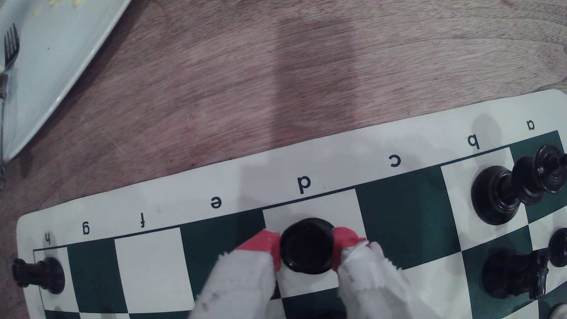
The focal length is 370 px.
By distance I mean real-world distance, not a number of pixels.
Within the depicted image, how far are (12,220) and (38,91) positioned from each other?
3.47 inches

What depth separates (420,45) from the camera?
0.511 ft

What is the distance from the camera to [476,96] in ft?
0.48

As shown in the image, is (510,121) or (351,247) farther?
(510,121)

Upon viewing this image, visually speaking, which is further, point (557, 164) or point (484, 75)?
point (484, 75)

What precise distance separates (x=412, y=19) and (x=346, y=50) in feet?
0.13

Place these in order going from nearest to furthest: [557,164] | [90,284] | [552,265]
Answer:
[557,164], [552,265], [90,284]

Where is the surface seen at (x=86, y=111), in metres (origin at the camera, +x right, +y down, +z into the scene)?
(-0.118, -0.031, 0.169)

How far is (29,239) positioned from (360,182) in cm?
19.3

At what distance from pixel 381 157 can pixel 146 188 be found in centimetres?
10.3

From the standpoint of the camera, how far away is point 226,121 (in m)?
0.16

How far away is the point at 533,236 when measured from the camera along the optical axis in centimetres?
12.7

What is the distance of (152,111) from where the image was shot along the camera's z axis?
6.40 inches

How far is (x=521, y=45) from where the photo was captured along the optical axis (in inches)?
5.93

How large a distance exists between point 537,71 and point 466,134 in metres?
0.07

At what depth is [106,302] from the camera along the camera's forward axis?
14.2 cm

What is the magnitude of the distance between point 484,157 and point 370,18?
8.5cm

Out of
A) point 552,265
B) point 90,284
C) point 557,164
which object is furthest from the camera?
point 90,284

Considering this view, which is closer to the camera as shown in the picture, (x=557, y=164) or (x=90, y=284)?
(x=557, y=164)

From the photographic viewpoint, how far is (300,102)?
155 mm

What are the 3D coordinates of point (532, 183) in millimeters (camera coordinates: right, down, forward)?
(73, 5, 91)

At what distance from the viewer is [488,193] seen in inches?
4.90

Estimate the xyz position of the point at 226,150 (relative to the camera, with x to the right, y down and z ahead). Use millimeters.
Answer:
(-30, -7, 153)
